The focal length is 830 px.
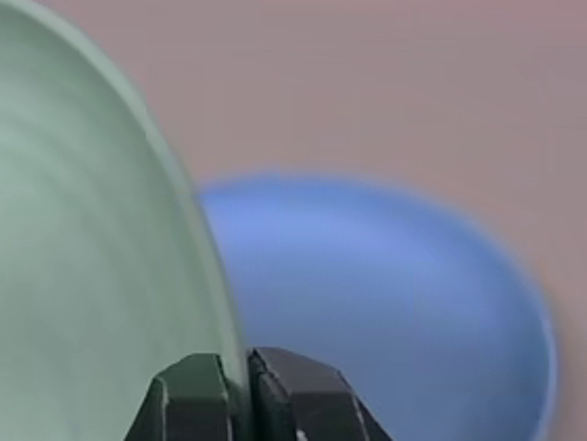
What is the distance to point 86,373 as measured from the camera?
12.1 cm

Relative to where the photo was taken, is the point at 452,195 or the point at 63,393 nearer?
the point at 63,393

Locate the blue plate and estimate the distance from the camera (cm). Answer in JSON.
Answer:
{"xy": [397, 329], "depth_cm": 29.1}

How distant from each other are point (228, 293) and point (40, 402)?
0.144ft

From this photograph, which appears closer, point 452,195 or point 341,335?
point 341,335

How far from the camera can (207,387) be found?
0.264ft

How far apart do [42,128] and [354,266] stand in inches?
7.71

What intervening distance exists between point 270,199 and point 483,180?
89 millimetres

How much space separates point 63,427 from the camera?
0.121 metres

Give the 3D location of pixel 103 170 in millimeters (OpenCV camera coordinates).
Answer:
(-29, -8, 126)

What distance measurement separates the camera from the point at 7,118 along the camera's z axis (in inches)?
5.41

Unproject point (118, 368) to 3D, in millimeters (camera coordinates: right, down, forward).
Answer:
(-26, 22, 118)

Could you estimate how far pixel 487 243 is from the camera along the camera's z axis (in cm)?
30.9

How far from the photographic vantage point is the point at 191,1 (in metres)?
0.516

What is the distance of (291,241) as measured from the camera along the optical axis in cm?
32.4

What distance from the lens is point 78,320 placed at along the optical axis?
124 mm

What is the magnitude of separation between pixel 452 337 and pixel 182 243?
0.627 ft
